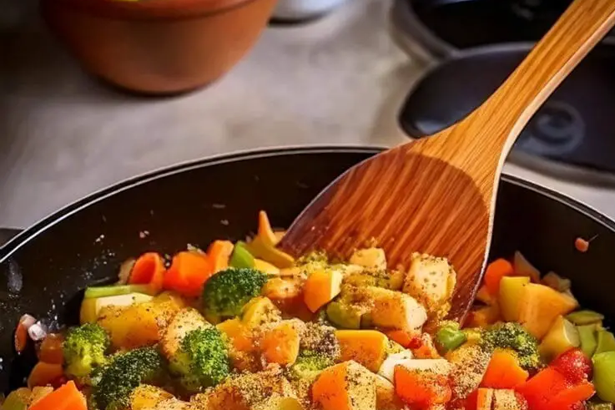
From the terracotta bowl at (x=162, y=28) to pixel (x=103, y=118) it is 103 millimeters.
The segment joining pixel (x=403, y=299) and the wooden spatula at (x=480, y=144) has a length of 88 millimeters.
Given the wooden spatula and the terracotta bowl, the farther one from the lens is the terracotta bowl.
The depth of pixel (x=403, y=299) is 662 millimeters.
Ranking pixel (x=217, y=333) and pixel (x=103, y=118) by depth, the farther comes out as pixel (x=103, y=118).
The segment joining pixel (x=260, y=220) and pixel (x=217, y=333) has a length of 95 millimeters.
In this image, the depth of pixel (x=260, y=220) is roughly 730 millimeters.
